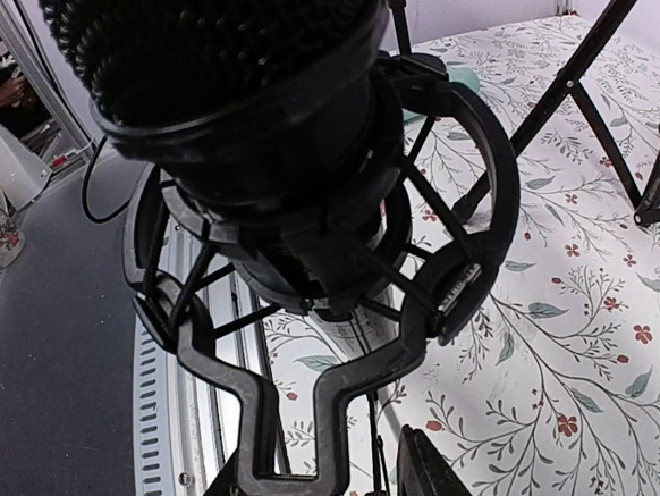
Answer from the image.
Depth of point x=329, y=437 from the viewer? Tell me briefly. Its depth is about 6.1 centimeters.
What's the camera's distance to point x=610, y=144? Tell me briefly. 23.2 centimeters or so.
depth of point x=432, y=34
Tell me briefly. About 66.0 centimeters.
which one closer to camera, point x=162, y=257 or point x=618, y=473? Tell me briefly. point x=618, y=473
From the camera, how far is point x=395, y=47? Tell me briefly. It's 63.0 centimeters away.
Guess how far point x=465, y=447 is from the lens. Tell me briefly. That's 21.5 centimeters.
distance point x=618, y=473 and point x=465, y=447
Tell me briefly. Looks like 10.9 centimeters.
